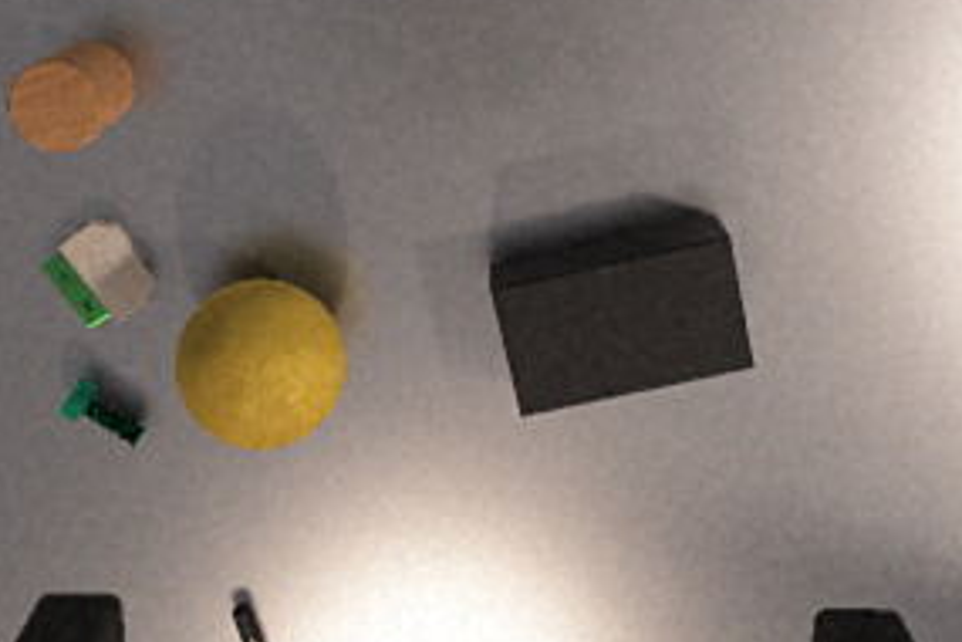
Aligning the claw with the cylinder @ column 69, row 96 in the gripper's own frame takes 4.8 in left and 0.5 in up.
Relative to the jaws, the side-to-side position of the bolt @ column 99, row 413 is 5.1 in left.
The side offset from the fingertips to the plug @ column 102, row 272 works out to 5.0 in left.
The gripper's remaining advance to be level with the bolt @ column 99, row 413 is 11.8 in.
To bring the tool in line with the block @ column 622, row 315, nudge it right.
